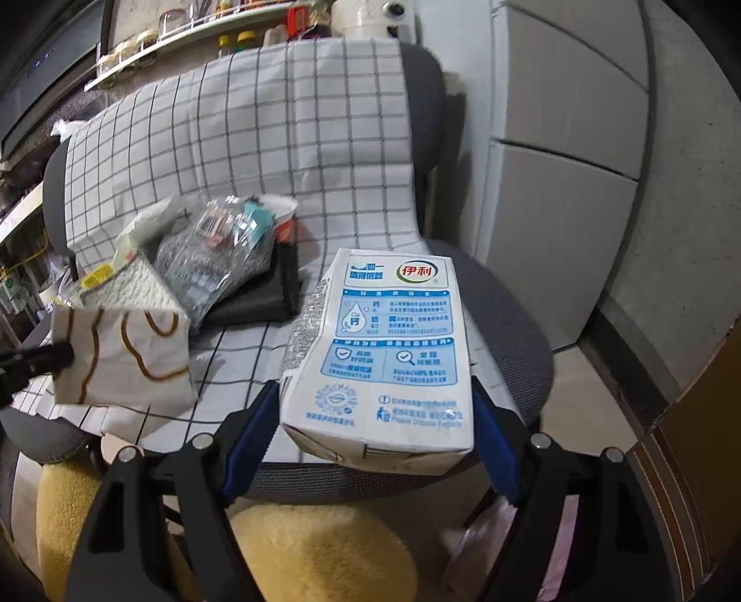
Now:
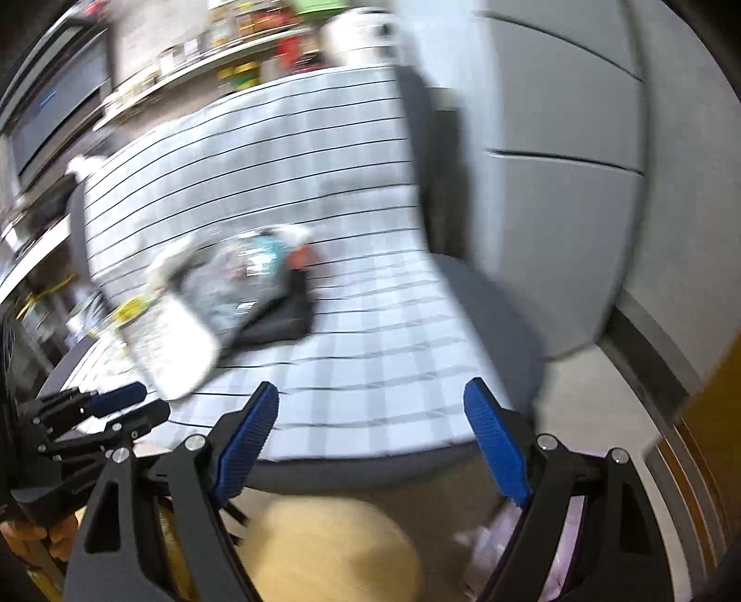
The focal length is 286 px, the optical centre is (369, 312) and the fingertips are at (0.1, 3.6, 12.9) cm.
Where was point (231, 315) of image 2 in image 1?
[207, 289]
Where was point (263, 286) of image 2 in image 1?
[244, 258]
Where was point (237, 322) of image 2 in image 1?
[211, 298]
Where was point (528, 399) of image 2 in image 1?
[534, 400]
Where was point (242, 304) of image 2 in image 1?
[221, 277]
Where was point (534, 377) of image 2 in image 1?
[542, 378]
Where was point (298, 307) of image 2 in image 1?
[281, 285]
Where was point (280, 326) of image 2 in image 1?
[260, 306]
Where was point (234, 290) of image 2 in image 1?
[213, 261]
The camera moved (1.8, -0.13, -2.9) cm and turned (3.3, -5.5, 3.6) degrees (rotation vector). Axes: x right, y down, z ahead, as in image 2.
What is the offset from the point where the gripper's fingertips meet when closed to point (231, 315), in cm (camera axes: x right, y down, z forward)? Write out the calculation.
In image 1: (207, 289)
Lens distortion: too large to triangulate
Depth ≈ 28.4 cm
Right of the camera ≈ -15.0 cm
Down from the camera ≈ 0.3 cm
From the fingertips = (right, down, depth) - fingertips = (-15.0, 0.3, 28.4) - (0.1, 3.6, 12.9) = (-15.1, -3.3, 15.5) cm
If I closed now, would that point be between the fingertips? no
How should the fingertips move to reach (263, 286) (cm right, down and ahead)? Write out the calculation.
In image 1: (244, 258)
Lens distortion: too large to triangulate
Depth ≈ 29.3 cm
Right of the camera ≈ -11.5 cm
Down from the camera ≈ -2.8 cm
From the fingertips = (right, down, depth) - fingertips = (-11.5, -2.8, 29.3) - (0.1, 3.6, 12.9) = (-11.6, -6.4, 16.4) cm
If I closed now, would that point be between the fingertips? no
